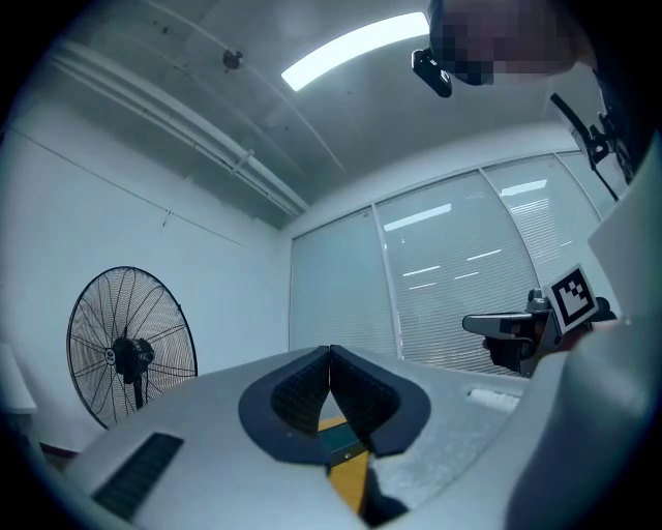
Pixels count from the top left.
<question>What's the spatial distance between the surface at column 393, row 239 and the surface at column 441, row 143? Answer in metres. Roughly is fine. Reply in plain English.</question>
<answer>1.4 metres or so.</answer>
<question>Now find how far the surface at column 359, row 186 is from the surface at column 396, row 266. Answer in metres. Roughly is fine. Reply in plain English.</question>
<answer>Straight line: 1.1 metres.</answer>
<question>So how far is the surface at column 245, row 255 from the surface at column 270, row 145? Answer in metres. Roughly is fine. Reply in plain English.</question>
<answer>They're about 1.5 metres apart.</answer>
